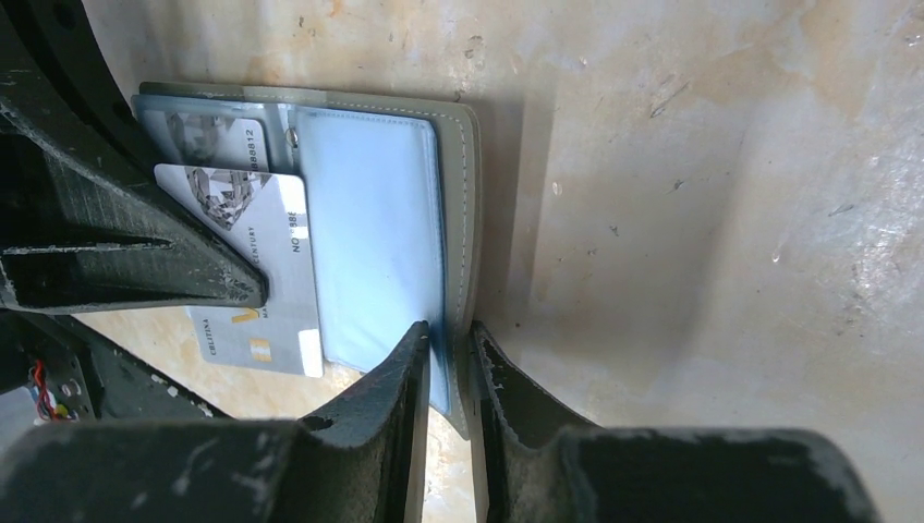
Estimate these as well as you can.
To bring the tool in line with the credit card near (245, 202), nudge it left.
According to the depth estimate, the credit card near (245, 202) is sixteen centimetres from the camera.
